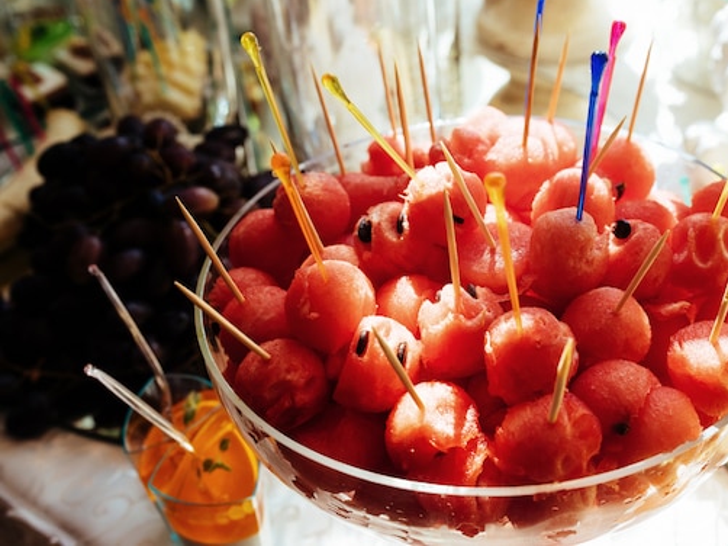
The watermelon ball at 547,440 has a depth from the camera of 32.0 cm.
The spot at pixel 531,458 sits 32.2 cm from the camera.
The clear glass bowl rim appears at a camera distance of 31.6 cm.
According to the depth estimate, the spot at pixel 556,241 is 35.0 cm from the camera.
